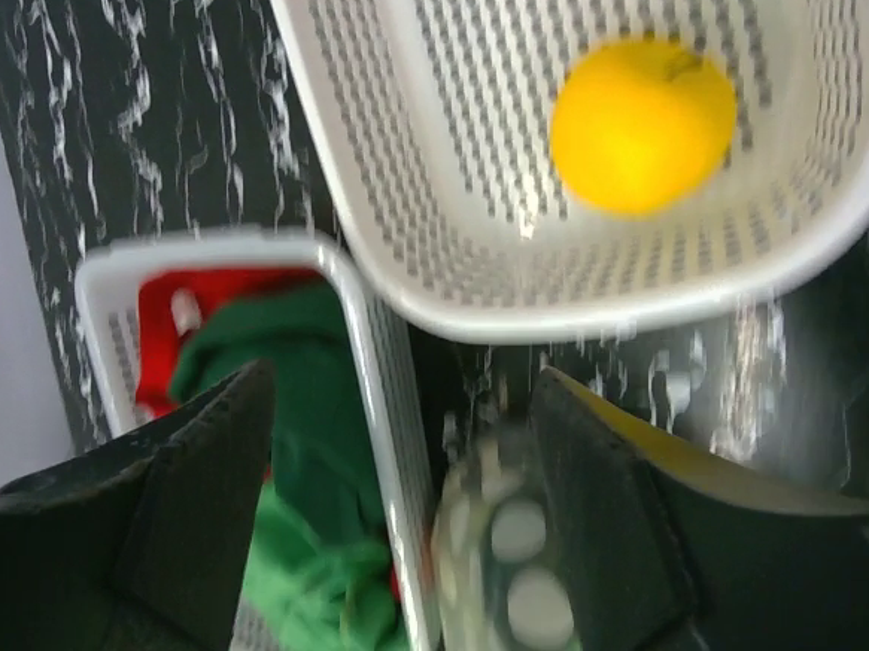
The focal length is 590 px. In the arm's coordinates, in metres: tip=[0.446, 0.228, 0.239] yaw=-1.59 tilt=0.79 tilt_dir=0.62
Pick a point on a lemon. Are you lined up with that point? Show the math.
Lemon: at (644, 124)
Where the gripper would land if lowered straight down: (590, 250)
Error right in the picture ≈ 0.031 m
Error up in the picture ≈ 0.064 m
Picture right, in the arm's axes = (cos(yaw), sin(yaw)) = (cos(-1.59), sin(-1.59)) = (-0.019, -1.000)
Picture up, in the arm's axes = (-sin(yaw), cos(yaw)) = (1.000, -0.019)
Move = error right × picture right + error up × picture up = 0.031 × (-0.019, -1.000) + 0.064 × (1.000, -0.019) = (0.063, -0.032) m
Goal = tip + move = (0.446, 0.228) + (0.063, -0.032) = (0.509, 0.196) m
Distance to move = √(0.063² + (-0.032)²) = 0.071 m
Lined up (within 0.02 m)? 0.071 ≥ 0.02, so no
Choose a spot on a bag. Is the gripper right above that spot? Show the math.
Bag: at (510, 563)
Where the gripper would land if lowered straight down: (590, 250)
Error right in the picture ≈ -0.004 m
Error up in the picture ≈ -0.137 m
Picture right, in the arm's axes = (cos(yaw), sin(yaw)) = (cos(-1.59), sin(-1.59)) = (-0.019, -1.000)
Picture up, in the arm's axes = (-sin(yaw), cos(yaw)) = (1.000, -0.019)
Move = error right × picture right + error up × picture up = -0.004 × (-0.019, -1.000) + (-0.137) × (1.000, -0.019) = (-0.137, 0.007) m
Goal = tip + move = (0.446, 0.228) + (-0.137, 0.007) = (0.309, 0.235) m
Distance to move = √((-0.137)² + 0.007²) = 0.137 m
Lined up (within 0.02 m)? 0.137 ≥ 0.02, so no
